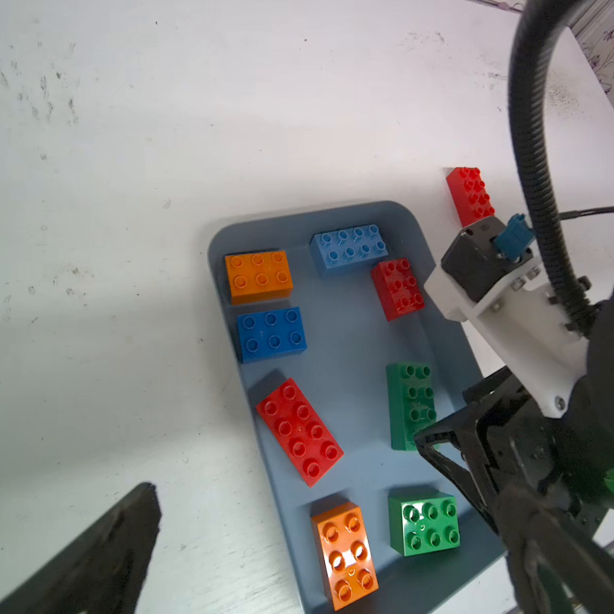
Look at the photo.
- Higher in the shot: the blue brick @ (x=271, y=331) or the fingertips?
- The blue brick @ (x=271, y=331)
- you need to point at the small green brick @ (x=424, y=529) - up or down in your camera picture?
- Down
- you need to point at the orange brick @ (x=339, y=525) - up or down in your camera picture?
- Down
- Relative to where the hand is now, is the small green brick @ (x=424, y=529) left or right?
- Right
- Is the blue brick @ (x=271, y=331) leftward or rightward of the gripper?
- Left
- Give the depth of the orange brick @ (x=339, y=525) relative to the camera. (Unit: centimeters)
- 23.2 cm
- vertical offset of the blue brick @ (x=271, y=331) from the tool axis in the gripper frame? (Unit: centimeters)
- 4.6 cm down
